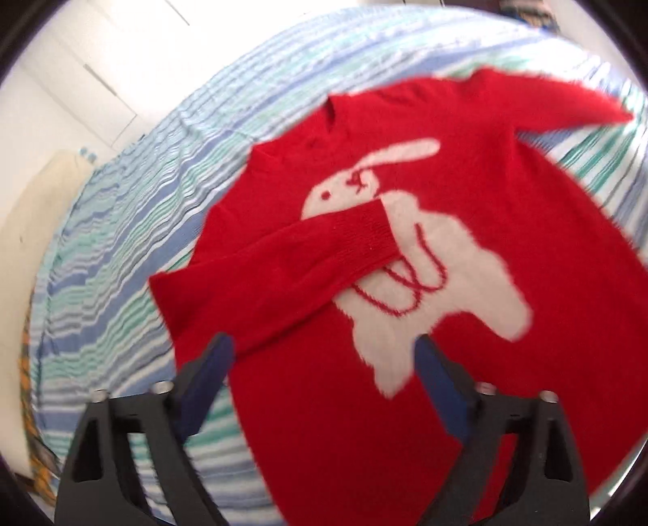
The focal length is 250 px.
range to the striped bedspread near (134, 227): 41.1 centimetres
range to the red sweater near (405, 251): 16.3 centimetres
range to the spot at (425, 284): 14.7 centimetres
range to the spot at (278, 342): 17.6 centimetres
range to the spot at (244, 291): 21.0 centimetres
range to the spot at (179, 105): 80.9 centimetres
lens-to-spot at (382, 365) distance: 13.9 centimetres
the spot at (409, 182) camera range: 18.8 centimetres
